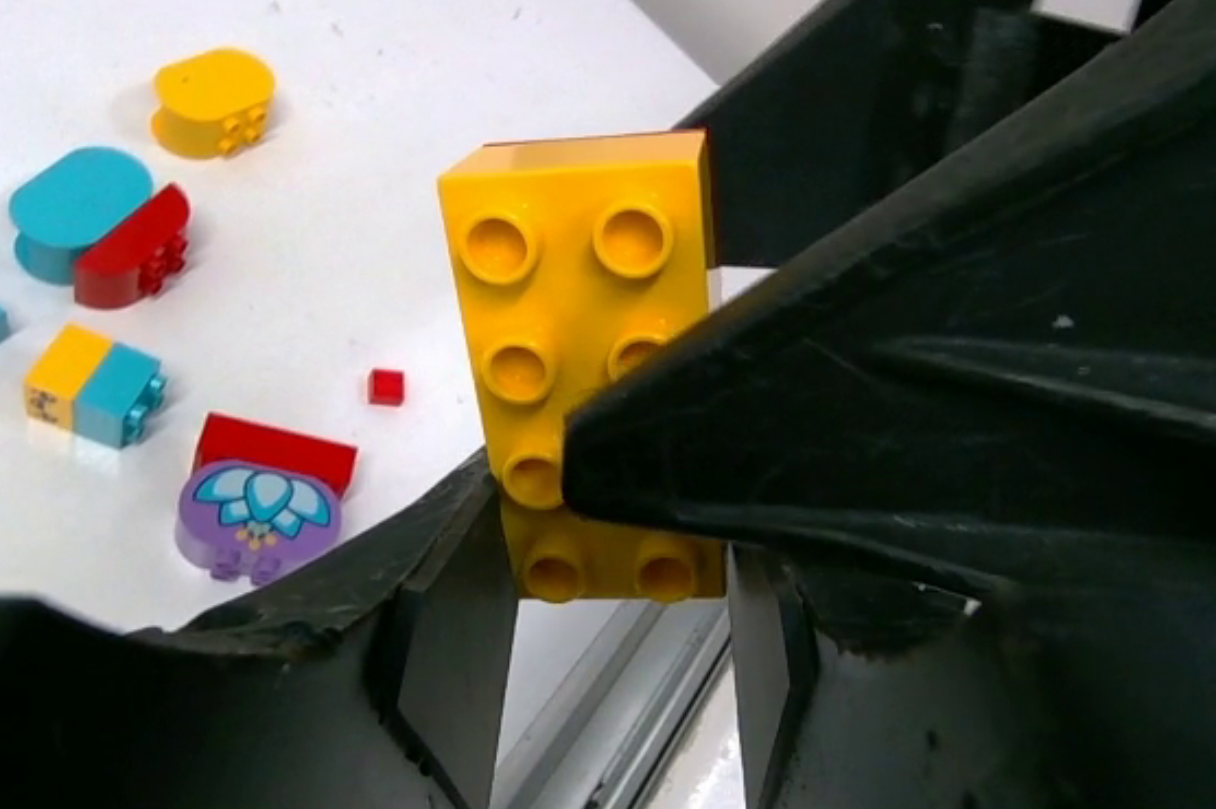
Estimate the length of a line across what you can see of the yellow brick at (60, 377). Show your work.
Physical span: about 4.0 cm
Opposite edges: (42, 417), (84, 328)
Span in the image = sqrt((84 - 42)^2 + (417 - 328)^2) = 98 px
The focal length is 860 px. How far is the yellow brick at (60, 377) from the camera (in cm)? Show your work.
Distance = focal length * physical span / span in the image = 860 * 4.0 / 98 = 35.1 cm
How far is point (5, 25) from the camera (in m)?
0.434
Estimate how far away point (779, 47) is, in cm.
15.0
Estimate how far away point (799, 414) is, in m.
0.084
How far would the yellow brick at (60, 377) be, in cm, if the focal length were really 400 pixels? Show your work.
Distance = focal length * physical span / span in the image = 400 * 4.0 / 98 = 16.3 cm
